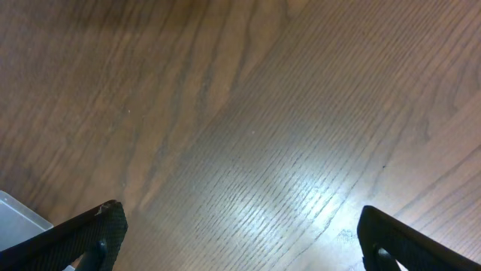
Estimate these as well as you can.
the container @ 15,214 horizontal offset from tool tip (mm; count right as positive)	-207
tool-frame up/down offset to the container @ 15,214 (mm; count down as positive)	90
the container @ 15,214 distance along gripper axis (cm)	10
